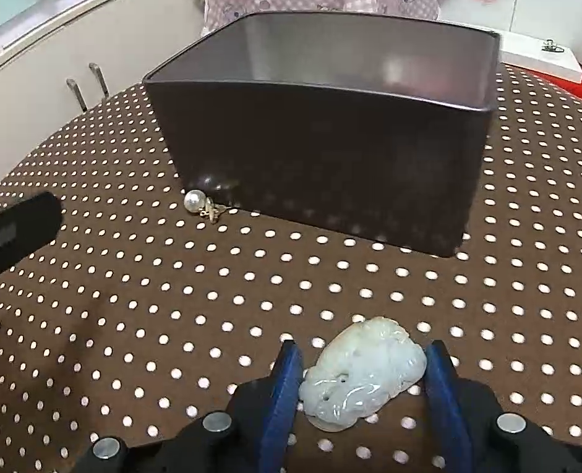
Question: What is the direct line distance between pixel (x=540, y=354) and pixel (x=553, y=22)?
A. 81.8 centimetres
B. 159.3 centimetres
Answer: B.

Question: How far off is pixel (x=120, y=295) from whoever took this picture?
A. 15.8 centimetres
B. 39.5 centimetres
C. 25.0 centimetres
D. 62.3 centimetres
Answer: A.

Question: From this vantage point, how far off is the dark metal box at (x=326, y=157)?
A. 13.6 centimetres
B. 9.3 centimetres
Answer: A.

Question: So how far away from us is the pale carved jade pendant at (x=362, y=375) in this picture?
A. 11.1 centimetres
B. 5.9 centimetres
Answer: A.

Question: distance camera pixel (x=540, y=354)
A. 4.1 centimetres
B. 6.7 centimetres
C. 10.9 centimetres
Answer: C.

